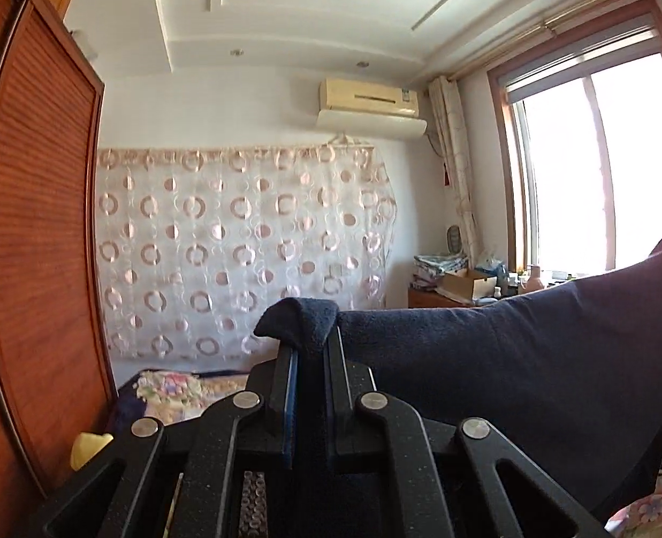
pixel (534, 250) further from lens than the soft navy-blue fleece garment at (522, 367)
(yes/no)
Yes.

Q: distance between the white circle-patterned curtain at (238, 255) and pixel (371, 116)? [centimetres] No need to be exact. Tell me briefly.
~132 centimetres

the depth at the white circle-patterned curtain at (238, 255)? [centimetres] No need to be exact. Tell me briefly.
The camera is 211 centimetres from the white circle-patterned curtain at (238, 255).

